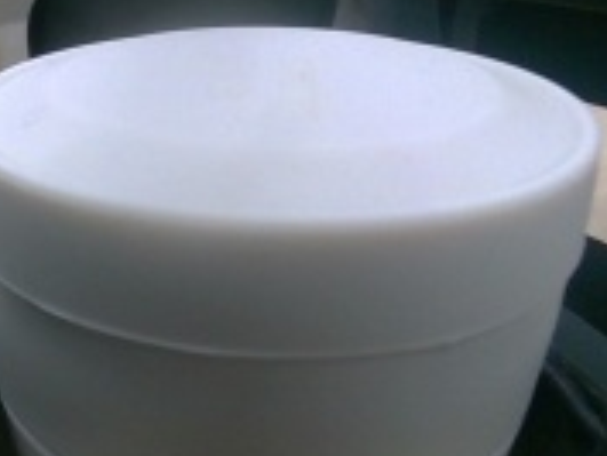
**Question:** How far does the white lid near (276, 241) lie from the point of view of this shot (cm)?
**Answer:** 5.1 cm

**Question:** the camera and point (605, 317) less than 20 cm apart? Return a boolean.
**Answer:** false

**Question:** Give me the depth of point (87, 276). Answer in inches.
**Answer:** 2.1 in

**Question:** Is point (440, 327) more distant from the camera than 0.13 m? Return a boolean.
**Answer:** false

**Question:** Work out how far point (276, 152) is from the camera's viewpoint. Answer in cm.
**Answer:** 6.2 cm

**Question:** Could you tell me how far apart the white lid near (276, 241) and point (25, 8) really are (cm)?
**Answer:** 188.7 cm

